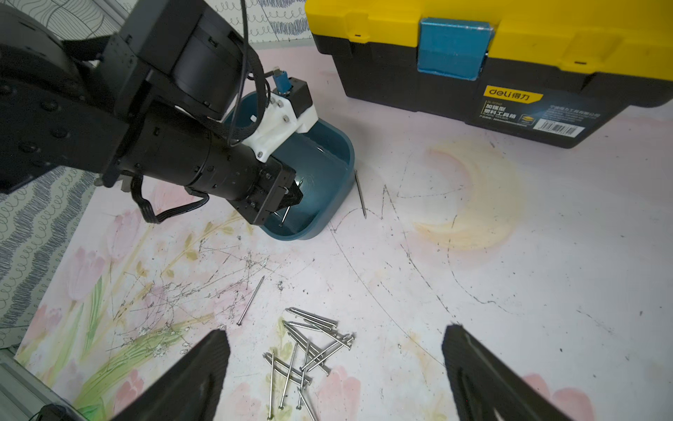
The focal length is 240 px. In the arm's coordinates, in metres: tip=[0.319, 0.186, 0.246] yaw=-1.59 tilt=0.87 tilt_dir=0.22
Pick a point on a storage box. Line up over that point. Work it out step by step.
Storage box: at (342, 189)
Spot straight below the gripper: (382, 315)
Gap right in the image ~ -0.039 m
Gap up in the image ~ 0.142 m
Image right, in the arm's axes = (cos(yaw), sin(yaw)) = (cos(-1.59), sin(-1.59)) = (-0.019, -1.000)
Image up, in the arm's axes = (-sin(yaw), cos(yaw)) = (1.000, -0.019)
Move = gap right * image right + gap up * image up = -0.039 * (-0.019, -1.000) + 0.142 * (1.000, -0.019) = (0.143, 0.036) m
Goal = tip + move = (0.319, 0.186) + (0.143, 0.036) = (0.462, 0.222) m
Length of the move = sqrt(0.143**2 + 0.036**2) = 0.147 m
Lined up already (within 0.02 m)? 0.147 >= 0.02, so no
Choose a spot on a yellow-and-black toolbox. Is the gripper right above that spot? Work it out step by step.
Yellow-and-black toolbox: at (510, 36)
Spot straight below the gripper: (382, 315)
Gap right in the image ~ 0.135 m
Gap up in the image ~ 0.214 m
Image right, in the arm's axes = (cos(yaw), sin(yaw)) = (cos(-1.59), sin(-1.59)) = (-0.019, -1.000)
Image up, in the arm's axes = (-sin(yaw), cos(yaw)) = (1.000, -0.019)
Move = gap right * image right + gap up * image up = 0.135 * (-0.019, -1.000) + 0.214 * (1.000, -0.019) = (0.211, -0.139) m
Goal = tip + move = (0.319, 0.186) + (0.211, -0.139) = (0.530, 0.047) m
Length of the move = sqrt(0.211**2 + (-0.139)**2) = 0.253 m
Lined up (within 0.02 m)? 0.253 >= 0.02, so no
